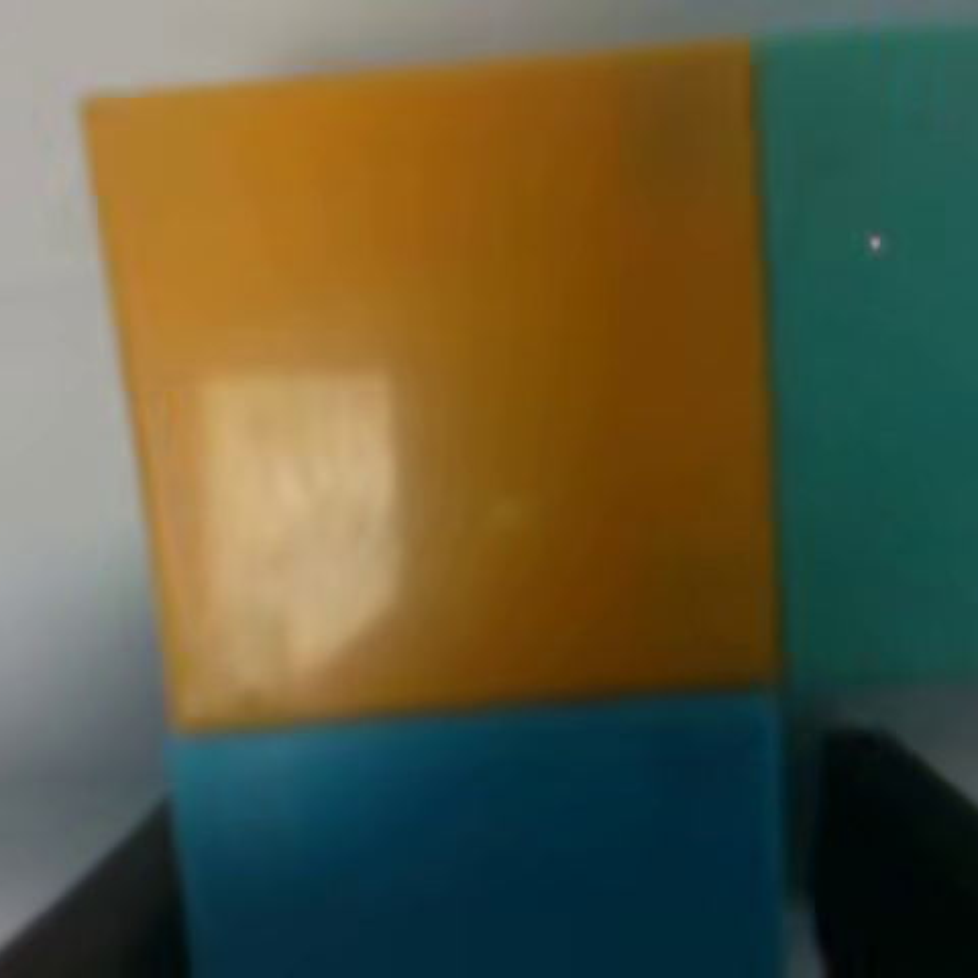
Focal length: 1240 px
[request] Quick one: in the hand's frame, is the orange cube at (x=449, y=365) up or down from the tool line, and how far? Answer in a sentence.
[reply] In the gripper's frame, the orange cube at (x=449, y=365) sits relative to its pointing line, up or down, at 49 millimeters up.
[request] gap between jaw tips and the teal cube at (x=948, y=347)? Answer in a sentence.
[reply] The distance separating the teal cube at (x=948, y=347) from the fingertips is 58 millimeters.
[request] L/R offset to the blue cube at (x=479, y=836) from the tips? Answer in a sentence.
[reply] To be in line with the blue cube at (x=479, y=836), the fingertips should slide 4 millimeters left.
